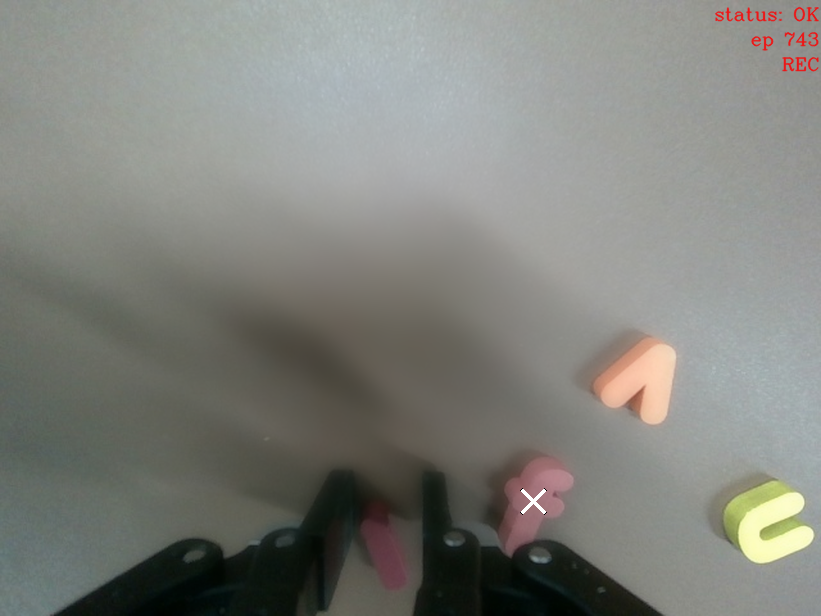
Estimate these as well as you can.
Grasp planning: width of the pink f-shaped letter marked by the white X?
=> 16 mm
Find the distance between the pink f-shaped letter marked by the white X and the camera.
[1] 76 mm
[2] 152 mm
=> [2] 152 mm
